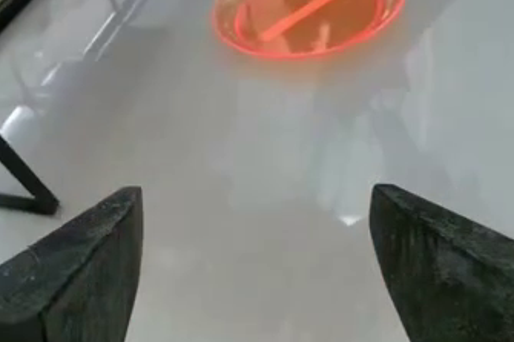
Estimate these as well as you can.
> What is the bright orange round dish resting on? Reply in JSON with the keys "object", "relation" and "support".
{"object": "orange dish", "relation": "on", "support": "pale grey surface"}
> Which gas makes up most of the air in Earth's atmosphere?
Nitrogen
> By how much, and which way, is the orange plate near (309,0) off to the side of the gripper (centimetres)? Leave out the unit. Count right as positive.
+7
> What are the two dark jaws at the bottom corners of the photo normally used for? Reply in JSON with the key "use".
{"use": "gripping and picking up objects"}
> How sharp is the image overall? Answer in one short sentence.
The image is rather soft and blurry.
